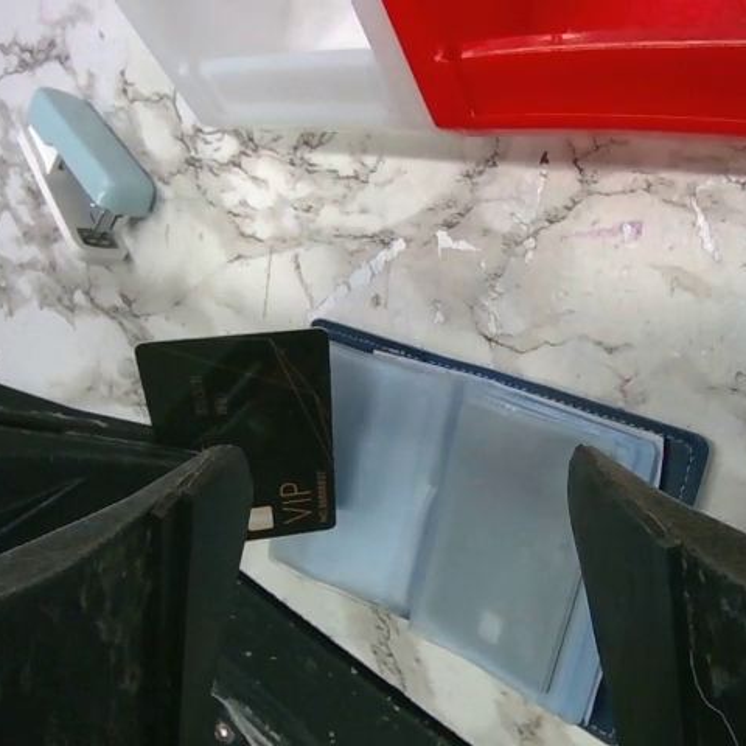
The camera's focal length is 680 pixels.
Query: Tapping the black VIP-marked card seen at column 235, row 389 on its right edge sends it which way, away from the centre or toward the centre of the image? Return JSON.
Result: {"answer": "away from the centre"}
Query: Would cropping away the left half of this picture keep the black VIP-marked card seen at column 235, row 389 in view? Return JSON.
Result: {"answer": "no"}
